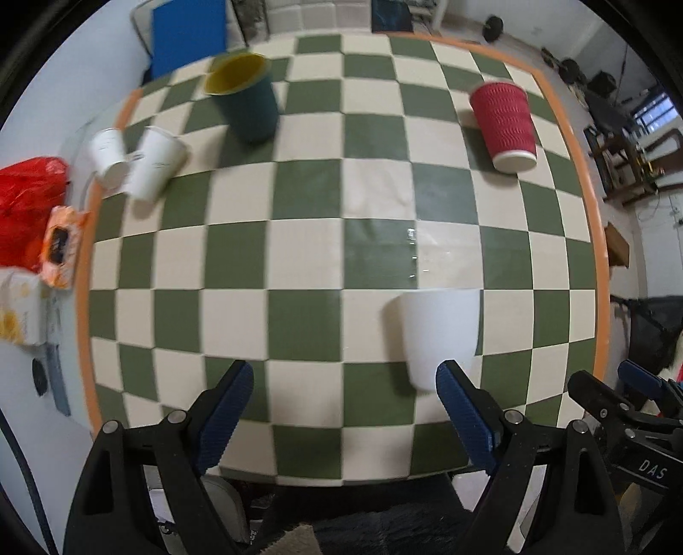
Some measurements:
So how far away from us is pixel (177, 212) in this picture in centimetres?

Close to 26.8 centimetres.

Tell me how far into the scene pixel (275, 461) sits, measured from the camera. I need it in centimetres.

Depth: 24.9 centimetres.

Judging from the image, how far is pixel (341, 274) from pixel (423, 127) in centimetres?

Just about 21.6 centimetres.

